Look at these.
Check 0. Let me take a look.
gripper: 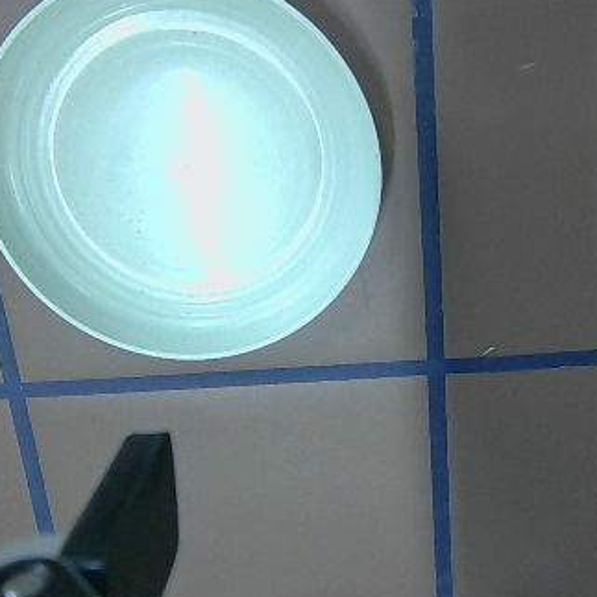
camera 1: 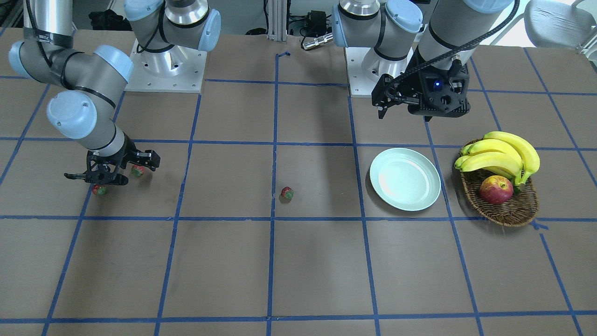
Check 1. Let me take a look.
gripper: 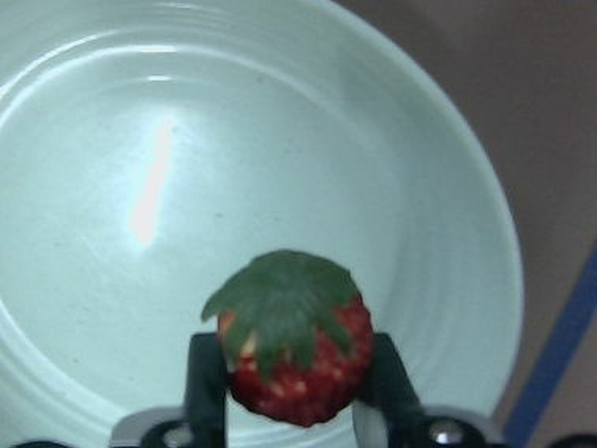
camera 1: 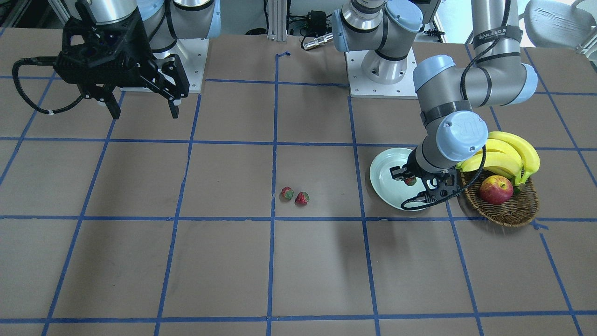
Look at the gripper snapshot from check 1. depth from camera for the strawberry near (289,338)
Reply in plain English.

The distance between the lens and the strawberry near (289,338) is 0.127 metres.

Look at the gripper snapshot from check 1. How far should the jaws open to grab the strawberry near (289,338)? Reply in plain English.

The strawberry near (289,338) is approximately 0.028 metres in width.

